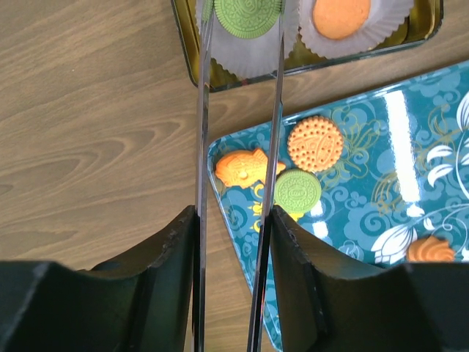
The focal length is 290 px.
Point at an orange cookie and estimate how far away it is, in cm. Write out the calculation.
Pixel: (315, 139)
Endpoints: (290, 156), (339, 132)
Apparent span = √((339 − 290)² + (156 − 132)²) = 55 px
True span ≈ 4.6 cm
Depth = focal length × true span ÷ apparent span = 290 × 4.6 ÷ 55 = 24.3 cm
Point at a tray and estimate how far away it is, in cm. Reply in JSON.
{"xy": [396, 188], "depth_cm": 26.4}
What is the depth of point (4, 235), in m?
0.348
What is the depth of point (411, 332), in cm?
3.4
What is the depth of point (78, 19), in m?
0.257
